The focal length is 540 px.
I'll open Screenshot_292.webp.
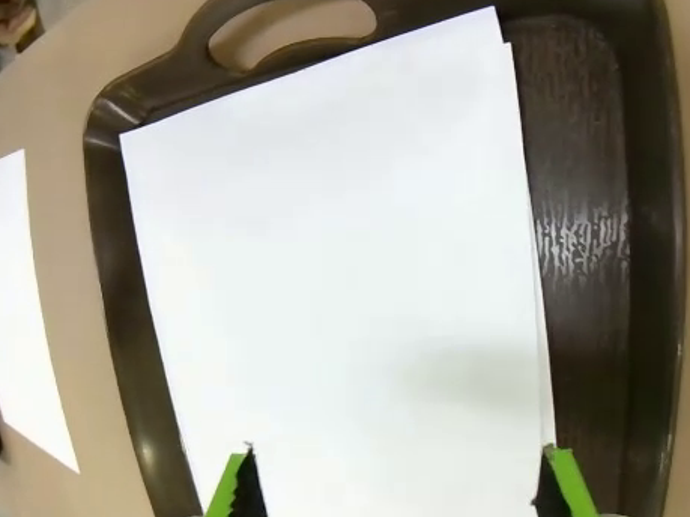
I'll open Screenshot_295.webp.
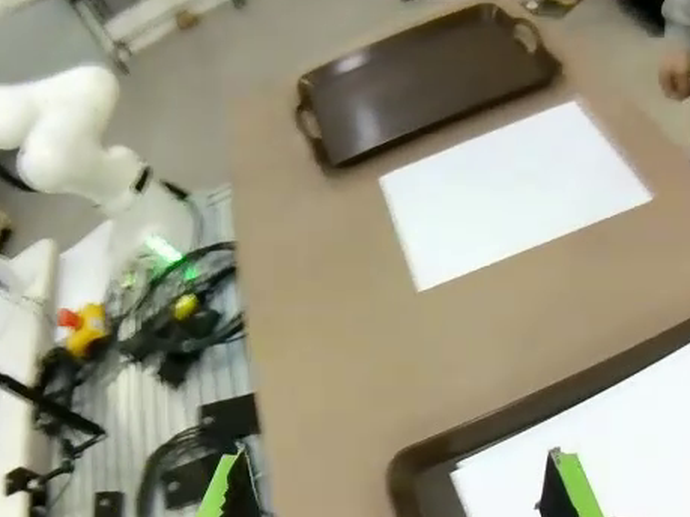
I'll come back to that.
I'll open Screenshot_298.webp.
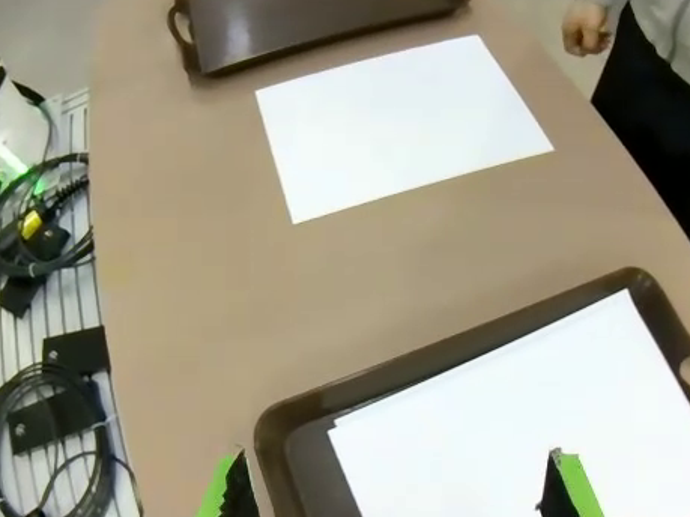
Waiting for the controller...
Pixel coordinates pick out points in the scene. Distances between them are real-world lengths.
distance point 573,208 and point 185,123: 46 centimetres
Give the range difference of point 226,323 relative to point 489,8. -19 centimetres
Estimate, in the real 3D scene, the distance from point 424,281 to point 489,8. 45 centimetres
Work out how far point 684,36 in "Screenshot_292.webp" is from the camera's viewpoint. 14 centimetres
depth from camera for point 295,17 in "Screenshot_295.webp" 341 centimetres
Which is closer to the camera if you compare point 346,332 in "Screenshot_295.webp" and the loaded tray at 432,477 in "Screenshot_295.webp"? the loaded tray at 432,477 in "Screenshot_295.webp"
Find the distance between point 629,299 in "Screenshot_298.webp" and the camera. 46 centimetres
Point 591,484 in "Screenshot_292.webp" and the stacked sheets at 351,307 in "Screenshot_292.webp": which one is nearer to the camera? point 591,484 in "Screenshot_292.webp"
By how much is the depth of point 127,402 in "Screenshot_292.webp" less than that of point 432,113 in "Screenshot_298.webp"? 30 centimetres
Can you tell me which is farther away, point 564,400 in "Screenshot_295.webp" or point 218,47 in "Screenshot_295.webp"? point 218,47 in "Screenshot_295.webp"
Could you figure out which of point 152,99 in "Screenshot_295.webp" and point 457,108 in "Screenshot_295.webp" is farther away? point 152,99 in "Screenshot_295.webp"
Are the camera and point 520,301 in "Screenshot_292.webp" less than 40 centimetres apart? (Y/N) Y
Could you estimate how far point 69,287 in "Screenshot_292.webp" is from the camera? 38 centimetres
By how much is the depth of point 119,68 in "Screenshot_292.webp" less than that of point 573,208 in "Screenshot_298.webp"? 22 centimetres
